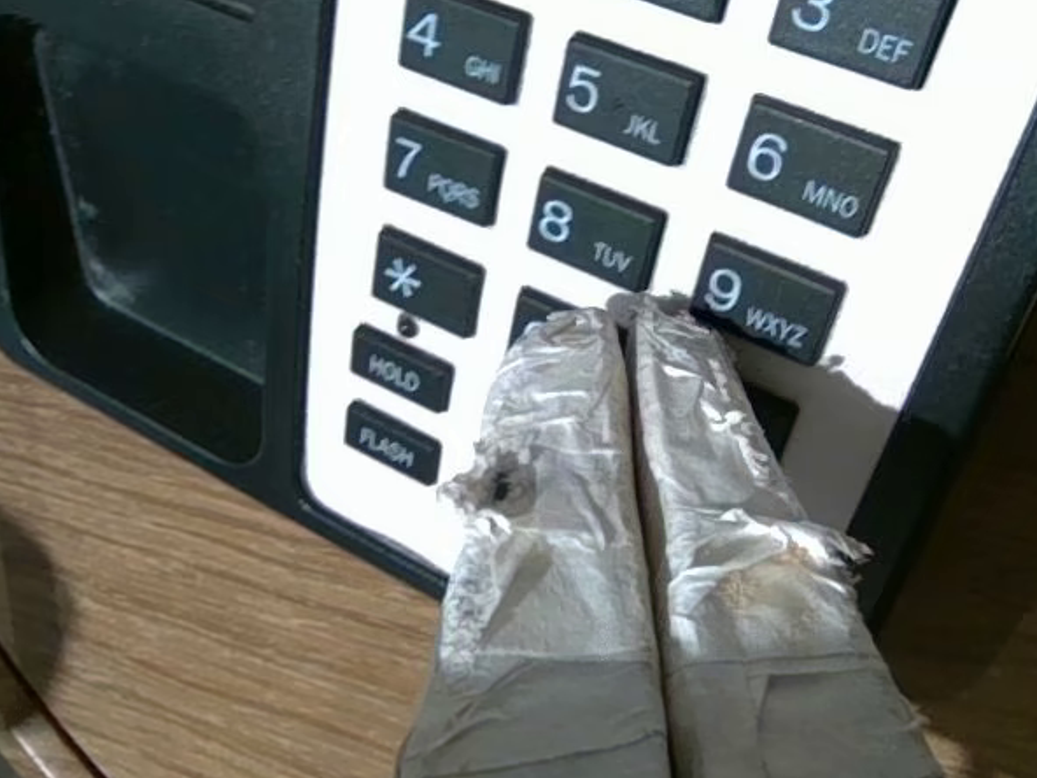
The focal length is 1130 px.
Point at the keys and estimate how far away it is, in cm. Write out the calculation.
Pixel: (606, 62)
Opposite edges: (560, 78), (692, 121)
Span in pixels = √((692 − 560)² + (121 − 78)²) = 139 px
True span ≈ 1.4 cm
Distance = focal length × true span ÷ span in pixels = 1130 × 1.4 ÷ 139 = 11.4 cm
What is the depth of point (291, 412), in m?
0.155
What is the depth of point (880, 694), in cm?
8.2
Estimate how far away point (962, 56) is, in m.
0.099
